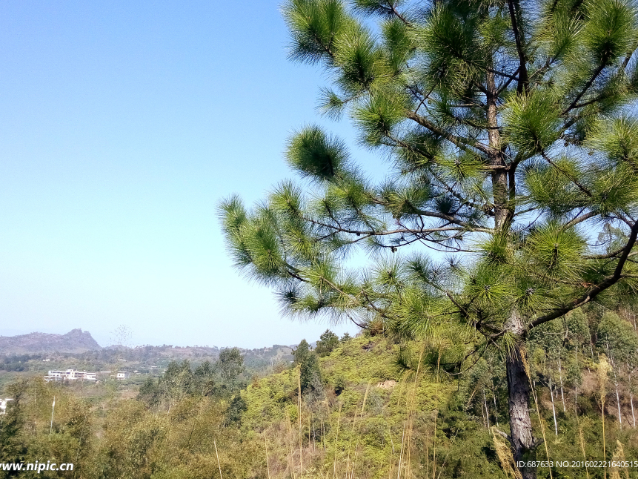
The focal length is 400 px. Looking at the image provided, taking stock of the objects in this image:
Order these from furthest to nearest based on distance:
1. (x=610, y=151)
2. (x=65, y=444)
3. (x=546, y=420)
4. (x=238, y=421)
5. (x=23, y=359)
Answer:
(x=23, y=359) → (x=238, y=421) → (x=546, y=420) → (x=65, y=444) → (x=610, y=151)

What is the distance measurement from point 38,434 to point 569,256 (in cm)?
1410

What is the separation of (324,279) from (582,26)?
1.98 m

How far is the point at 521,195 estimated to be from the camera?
7.70 feet

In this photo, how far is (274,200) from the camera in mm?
2791

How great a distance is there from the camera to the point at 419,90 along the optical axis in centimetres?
281

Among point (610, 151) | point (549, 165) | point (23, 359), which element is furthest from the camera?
point (23, 359)

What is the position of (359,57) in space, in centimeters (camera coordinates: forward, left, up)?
(250, -25, 113)

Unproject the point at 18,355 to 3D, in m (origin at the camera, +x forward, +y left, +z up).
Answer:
(72.79, 57.36, -22.10)

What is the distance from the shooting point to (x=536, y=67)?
2.70 meters

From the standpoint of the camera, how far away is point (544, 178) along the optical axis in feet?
6.55

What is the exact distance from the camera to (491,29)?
98.4 inches

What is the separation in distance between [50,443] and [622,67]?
14.2m

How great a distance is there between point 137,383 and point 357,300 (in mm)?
50552

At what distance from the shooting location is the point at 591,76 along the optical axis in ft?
7.39

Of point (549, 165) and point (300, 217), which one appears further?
point (300, 217)

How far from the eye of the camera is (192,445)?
13.5m

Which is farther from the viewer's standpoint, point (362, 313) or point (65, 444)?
point (65, 444)

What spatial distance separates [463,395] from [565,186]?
547 inches

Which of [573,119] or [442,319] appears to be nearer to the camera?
[442,319]

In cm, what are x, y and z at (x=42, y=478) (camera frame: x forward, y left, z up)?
(973, 702, -607)

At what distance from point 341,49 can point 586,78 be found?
141 cm

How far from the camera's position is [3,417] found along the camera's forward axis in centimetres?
1014
